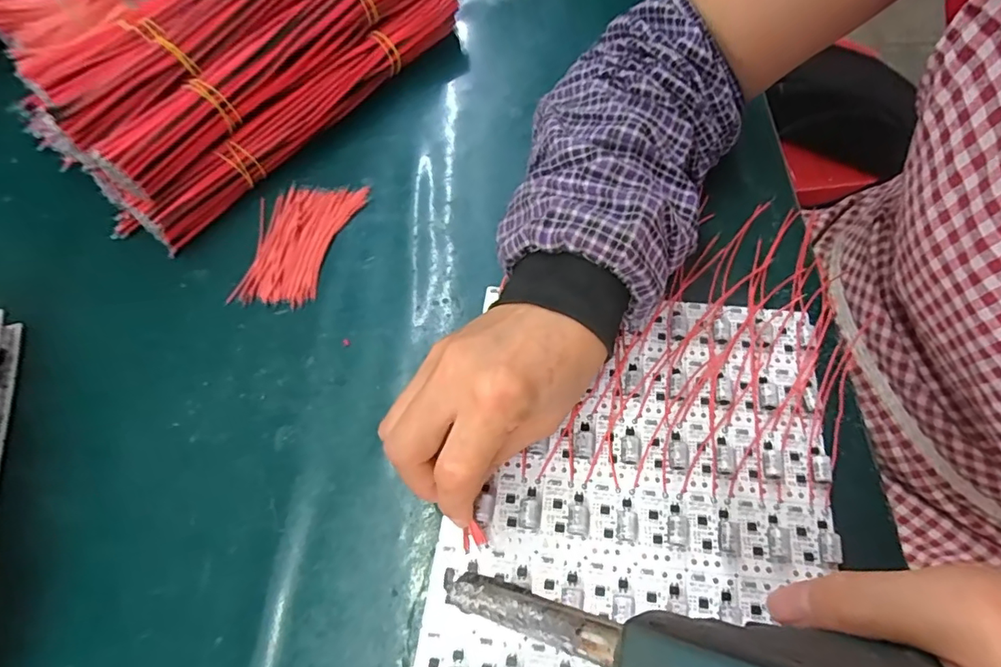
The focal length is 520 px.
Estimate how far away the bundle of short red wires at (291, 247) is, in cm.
35.3
